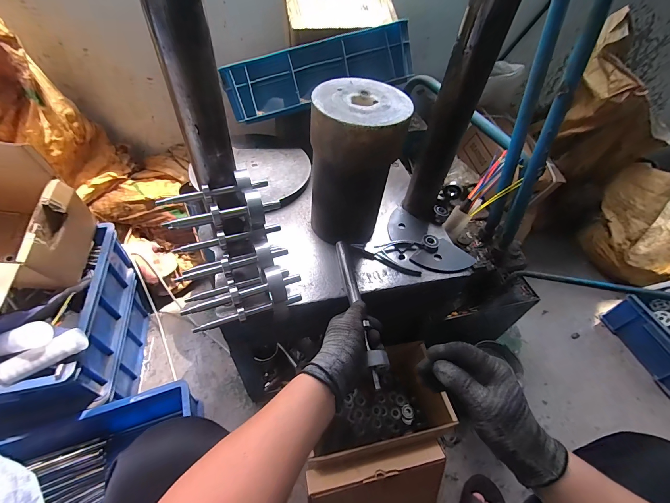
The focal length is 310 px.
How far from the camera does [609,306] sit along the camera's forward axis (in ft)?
3.580

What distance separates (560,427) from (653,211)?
74.3cm

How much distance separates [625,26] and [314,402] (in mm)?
1183

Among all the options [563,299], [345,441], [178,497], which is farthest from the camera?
[563,299]

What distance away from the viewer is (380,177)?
53.7cm

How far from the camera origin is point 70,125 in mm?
809

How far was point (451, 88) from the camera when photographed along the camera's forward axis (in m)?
0.483

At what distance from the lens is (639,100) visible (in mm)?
847

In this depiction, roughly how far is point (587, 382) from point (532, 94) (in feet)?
2.872

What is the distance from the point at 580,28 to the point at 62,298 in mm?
1030

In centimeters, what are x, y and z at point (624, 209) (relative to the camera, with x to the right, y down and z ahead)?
(100.1, -14.6, 108.5)

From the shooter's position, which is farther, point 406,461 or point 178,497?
point 406,461

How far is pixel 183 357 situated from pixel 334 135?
2.576 ft

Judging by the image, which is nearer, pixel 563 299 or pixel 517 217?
pixel 517 217

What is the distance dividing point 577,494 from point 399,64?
792 mm

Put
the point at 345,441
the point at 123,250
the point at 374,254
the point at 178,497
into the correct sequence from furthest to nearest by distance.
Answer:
the point at 123,250 → the point at 345,441 → the point at 374,254 → the point at 178,497

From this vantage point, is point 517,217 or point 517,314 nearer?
point 517,217

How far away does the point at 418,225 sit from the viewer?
65.9 centimetres

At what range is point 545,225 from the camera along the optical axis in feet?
4.588

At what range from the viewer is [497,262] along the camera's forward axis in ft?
2.436

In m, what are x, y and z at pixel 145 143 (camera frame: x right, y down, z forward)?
(-0.618, -0.352, 1.025)

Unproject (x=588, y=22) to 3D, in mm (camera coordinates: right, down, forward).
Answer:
(369, -333, 457)

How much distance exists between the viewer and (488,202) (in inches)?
27.04
